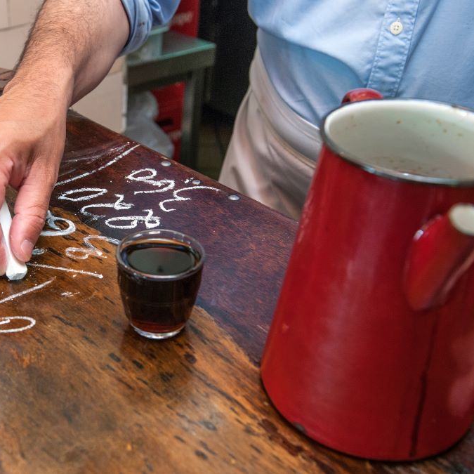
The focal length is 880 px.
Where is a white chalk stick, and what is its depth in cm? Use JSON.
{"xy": [10, 259], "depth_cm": 57.7}
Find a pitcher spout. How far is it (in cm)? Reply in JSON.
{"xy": [444, 253], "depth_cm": 38.5}
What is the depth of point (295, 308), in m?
0.456
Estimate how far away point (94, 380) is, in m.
0.497
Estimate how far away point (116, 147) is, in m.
0.737
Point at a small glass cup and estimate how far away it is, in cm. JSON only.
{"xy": [159, 280], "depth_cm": 50.1}
